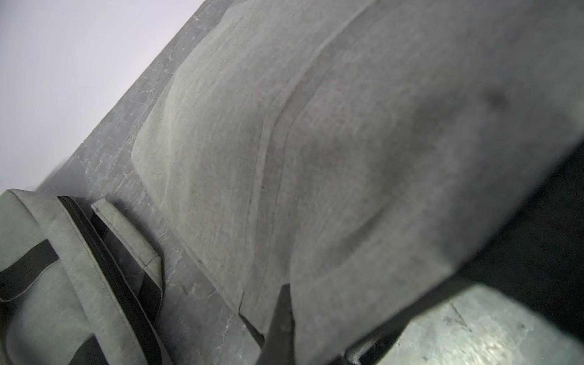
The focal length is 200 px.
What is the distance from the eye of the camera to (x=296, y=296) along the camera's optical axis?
0.082 metres

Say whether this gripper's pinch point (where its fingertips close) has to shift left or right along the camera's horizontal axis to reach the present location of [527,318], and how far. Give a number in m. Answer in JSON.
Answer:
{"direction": "right", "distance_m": 0.162}

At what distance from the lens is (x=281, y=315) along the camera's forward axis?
0.073m

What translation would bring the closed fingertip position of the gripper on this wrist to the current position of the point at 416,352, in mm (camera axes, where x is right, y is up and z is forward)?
(94, -71, 59)

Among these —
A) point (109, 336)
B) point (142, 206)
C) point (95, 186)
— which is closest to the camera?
point (109, 336)

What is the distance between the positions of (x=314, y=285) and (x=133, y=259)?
0.276 meters

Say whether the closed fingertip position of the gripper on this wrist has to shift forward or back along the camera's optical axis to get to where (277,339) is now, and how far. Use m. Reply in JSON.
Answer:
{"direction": "back", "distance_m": 0.031}

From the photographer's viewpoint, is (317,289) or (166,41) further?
(166,41)

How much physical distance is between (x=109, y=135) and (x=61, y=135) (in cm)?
9.9

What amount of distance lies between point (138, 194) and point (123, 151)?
0.080 metres

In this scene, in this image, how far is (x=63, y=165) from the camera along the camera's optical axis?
35.7cm

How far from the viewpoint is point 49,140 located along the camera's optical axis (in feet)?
1.112

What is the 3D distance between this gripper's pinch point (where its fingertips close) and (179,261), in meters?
0.197

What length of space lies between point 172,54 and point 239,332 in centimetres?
37.6

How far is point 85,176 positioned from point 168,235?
20.6 cm

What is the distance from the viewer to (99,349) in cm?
19.9

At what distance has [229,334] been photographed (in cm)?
20.1

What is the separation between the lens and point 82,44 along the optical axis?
1.034 feet

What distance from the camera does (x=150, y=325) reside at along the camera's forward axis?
21.4 cm

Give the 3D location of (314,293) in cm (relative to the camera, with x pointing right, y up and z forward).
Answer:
(0.9, -4.3, 8.3)

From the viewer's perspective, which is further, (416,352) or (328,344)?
(416,352)

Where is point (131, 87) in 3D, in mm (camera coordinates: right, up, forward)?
(-265, 143, 338)

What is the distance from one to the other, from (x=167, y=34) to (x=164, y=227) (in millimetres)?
306

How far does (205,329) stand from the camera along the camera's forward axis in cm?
21.0

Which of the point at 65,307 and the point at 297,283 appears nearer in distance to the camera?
the point at 297,283

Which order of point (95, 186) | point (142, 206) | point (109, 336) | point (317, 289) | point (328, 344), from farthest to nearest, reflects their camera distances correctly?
point (95, 186), point (142, 206), point (109, 336), point (317, 289), point (328, 344)

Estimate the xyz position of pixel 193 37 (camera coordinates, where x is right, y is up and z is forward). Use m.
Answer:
(-0.153, 0.206, 0.316)
